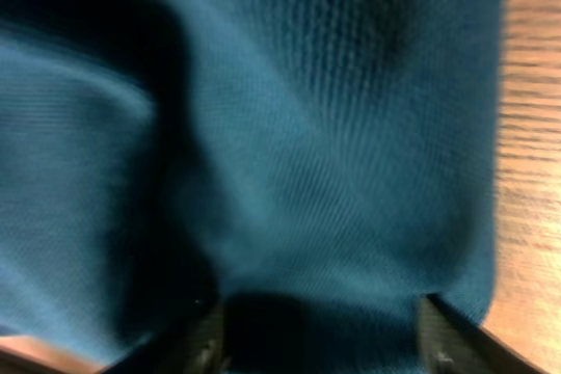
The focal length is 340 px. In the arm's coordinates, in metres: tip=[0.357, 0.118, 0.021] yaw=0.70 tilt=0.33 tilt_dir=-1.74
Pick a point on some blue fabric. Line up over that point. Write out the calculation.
Blue fabric: pixel (247, 138)
Going straight down, the gripper lands at: (335, 287)
Gap right in the image ≈ -0.025 m
Gap up in the image ≈ 0.043 m
Image right, in the arm's axes = (cos(yaw), sin(yaw)) = (cos(0.70), sin(0.70)) = (0.765, 0.644)
Image up, in the arm's axes = (-sin(yaw), cos(yaw)) = (-0.644, 0.765)
Move = gap right · image right + gap up · image up = -0.025 · (0.765, 0.644) + 0.043 · (-0.644, 0.765) = (-0.047, 0.017) m
Goal = tip + move = (0.357, 0.118) + (-0.047, 0.017) = (0.310, 0.135) m
Distance to move = √((-0.047)² + 0.017²) = 0.050 m
Lined up already (within 0.02 m)? 0.050 ≥ 0.02, so no
